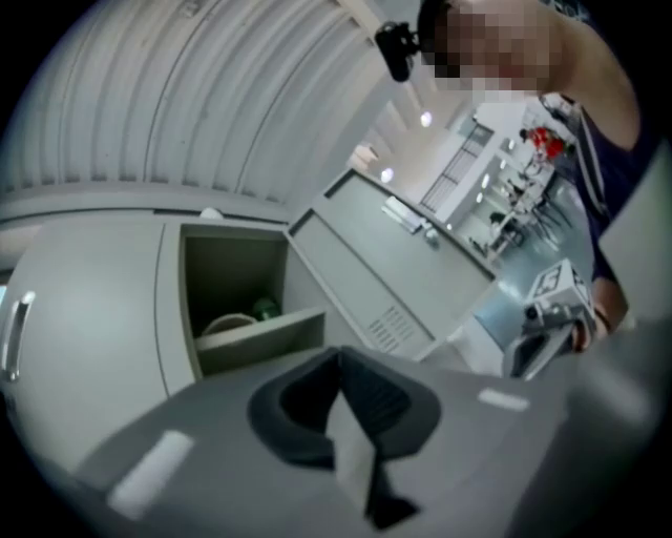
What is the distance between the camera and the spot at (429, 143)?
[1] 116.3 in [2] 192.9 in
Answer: 2
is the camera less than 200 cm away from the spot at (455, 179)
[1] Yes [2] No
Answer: 2
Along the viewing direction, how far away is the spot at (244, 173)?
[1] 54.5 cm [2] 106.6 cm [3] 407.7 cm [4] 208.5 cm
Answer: 2
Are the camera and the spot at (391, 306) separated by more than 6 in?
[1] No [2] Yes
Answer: 2
